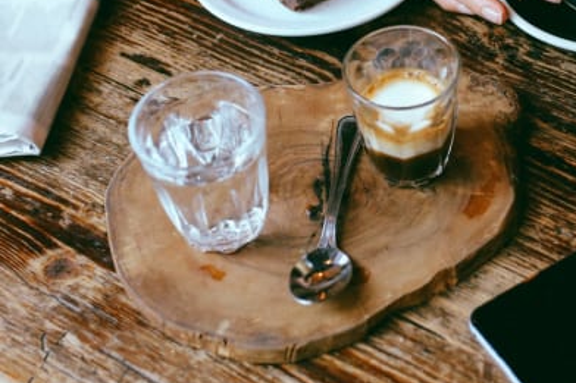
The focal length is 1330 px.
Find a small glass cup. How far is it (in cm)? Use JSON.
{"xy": [206, 156], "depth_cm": 73.4}
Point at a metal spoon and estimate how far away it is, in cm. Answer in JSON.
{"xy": [326, 253], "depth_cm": 68.7}
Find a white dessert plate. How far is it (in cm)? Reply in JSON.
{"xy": [334, 13], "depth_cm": 82.7}
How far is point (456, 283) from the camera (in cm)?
69.1
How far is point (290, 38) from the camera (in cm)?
81.9
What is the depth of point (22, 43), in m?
0.796
